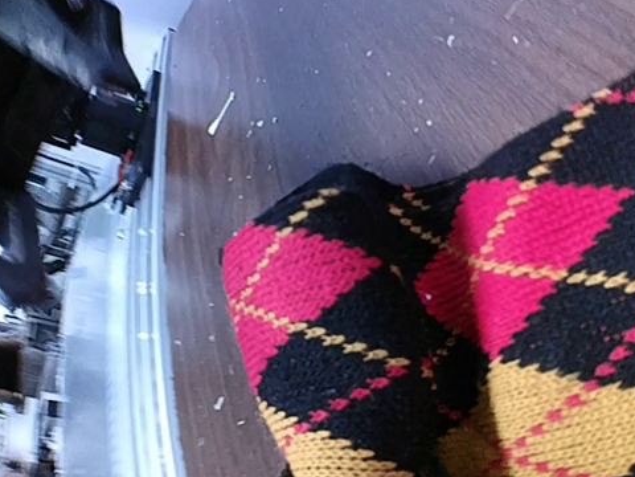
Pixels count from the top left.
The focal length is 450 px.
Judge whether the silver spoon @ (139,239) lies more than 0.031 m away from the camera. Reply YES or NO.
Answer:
can't see any silver spoon
Compute the depth of pixel (433,24) in camera coordinates. In m, please. Digits only.
Answer:
0.129
Give the pixel coordinates of an argyle sock.
Answer:
(524,305)
Depth of pixel (461,216) from the viewer? In m, please. Digits only.
Answer:
0.092
